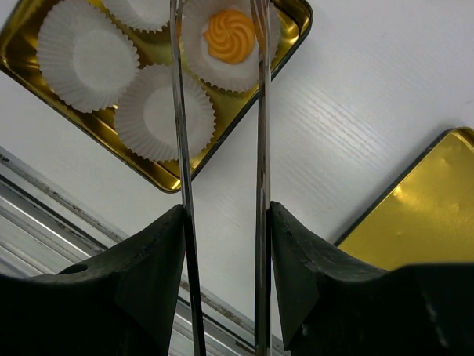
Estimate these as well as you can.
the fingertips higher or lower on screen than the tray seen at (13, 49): lower
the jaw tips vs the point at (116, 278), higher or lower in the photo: higher
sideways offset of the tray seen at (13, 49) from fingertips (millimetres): left: 163
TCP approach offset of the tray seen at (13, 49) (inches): 5.4
